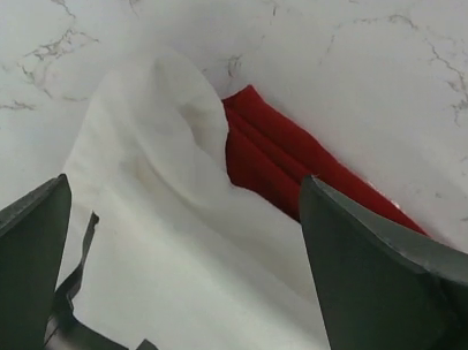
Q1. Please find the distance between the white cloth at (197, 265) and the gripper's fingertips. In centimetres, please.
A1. 3.7 centimetres

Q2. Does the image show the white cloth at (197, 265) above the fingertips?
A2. no

